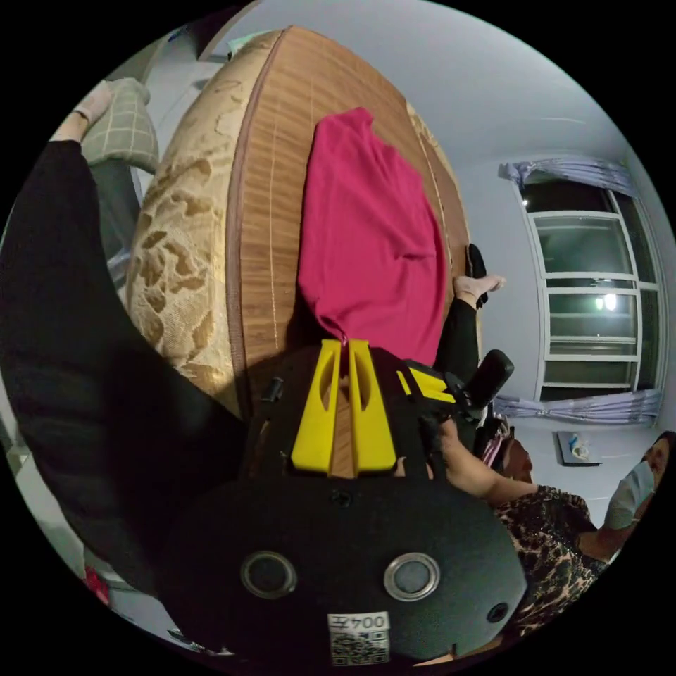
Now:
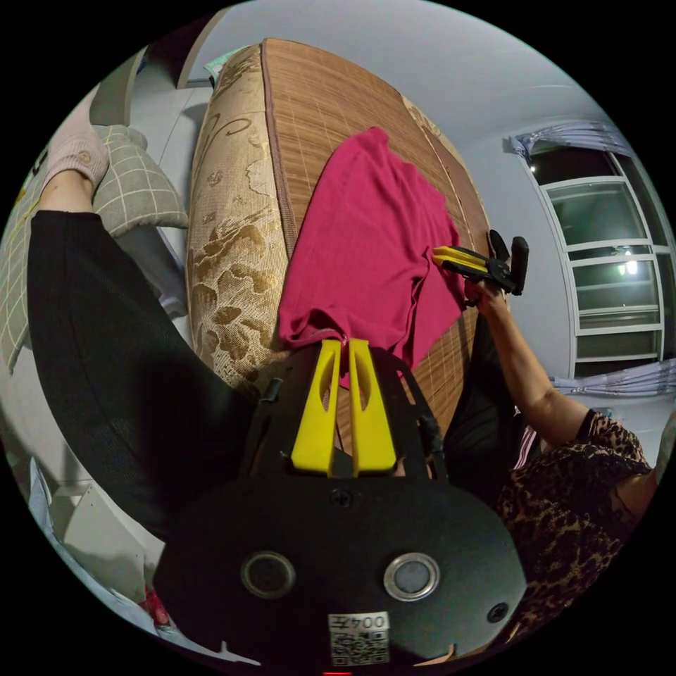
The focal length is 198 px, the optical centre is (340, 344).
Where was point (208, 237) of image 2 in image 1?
[164, 171]
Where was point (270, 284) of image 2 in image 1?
[203, 209]
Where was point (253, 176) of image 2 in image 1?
[222, 121]
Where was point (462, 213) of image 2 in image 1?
[443, 218]
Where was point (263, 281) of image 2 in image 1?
[197, 206]
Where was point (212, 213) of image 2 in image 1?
[175, 151]
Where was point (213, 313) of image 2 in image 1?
[143, 238]
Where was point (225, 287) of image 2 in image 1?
[161, 212]
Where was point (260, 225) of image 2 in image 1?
[212, 159]
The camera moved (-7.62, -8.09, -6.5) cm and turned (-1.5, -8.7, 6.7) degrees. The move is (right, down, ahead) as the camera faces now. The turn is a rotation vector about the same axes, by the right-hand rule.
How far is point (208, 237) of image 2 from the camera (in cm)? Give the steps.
In image 1: (164, 171)
Lens distortion: too large to triangulate
Depth ≈ 27.8 cm
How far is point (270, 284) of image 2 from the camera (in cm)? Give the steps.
In image 1: (203, 209)
Lens distortion: too large to triangulate
Depth ≈ 29.4 cm
